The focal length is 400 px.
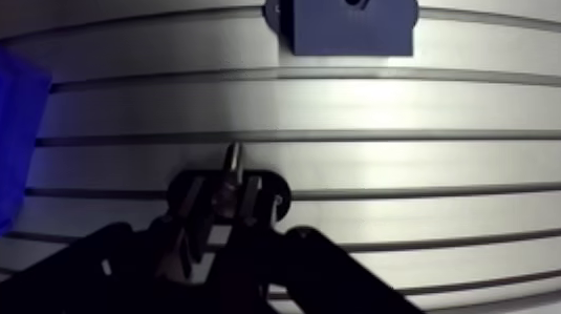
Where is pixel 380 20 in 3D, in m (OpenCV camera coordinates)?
(0.060, -0.083, 0.230)

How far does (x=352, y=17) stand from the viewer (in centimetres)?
23.0

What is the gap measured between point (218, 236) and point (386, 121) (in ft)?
0.57

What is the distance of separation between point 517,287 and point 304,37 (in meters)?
0.33

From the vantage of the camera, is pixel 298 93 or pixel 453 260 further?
pixel 453 260

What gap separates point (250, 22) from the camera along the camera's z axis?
0.993ft

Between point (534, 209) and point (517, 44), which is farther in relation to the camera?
point (534, 209)

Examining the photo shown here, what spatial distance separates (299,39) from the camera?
0.771ft

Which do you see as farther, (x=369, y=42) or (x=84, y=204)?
(x=84, y=204)

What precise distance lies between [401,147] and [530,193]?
141 mm

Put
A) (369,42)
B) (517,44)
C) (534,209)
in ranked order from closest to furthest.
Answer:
(369,42) < (517,44) < (534,209)

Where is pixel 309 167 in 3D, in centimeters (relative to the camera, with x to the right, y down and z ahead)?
(2.4, 0.9, 32.8)

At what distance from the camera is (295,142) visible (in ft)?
1.06

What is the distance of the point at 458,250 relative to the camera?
0.34 m

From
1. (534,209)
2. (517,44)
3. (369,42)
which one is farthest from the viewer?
(534,209)

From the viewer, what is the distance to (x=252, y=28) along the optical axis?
304mm

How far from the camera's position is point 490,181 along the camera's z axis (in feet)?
1.05

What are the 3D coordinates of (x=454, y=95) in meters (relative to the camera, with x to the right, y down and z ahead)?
(0.143, -0.051, 0.306)

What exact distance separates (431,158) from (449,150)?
0.02 metres

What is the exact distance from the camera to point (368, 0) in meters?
0.23

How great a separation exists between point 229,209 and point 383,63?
0.19 metres

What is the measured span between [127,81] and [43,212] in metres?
0.17

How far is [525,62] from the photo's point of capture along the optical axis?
29.4cm
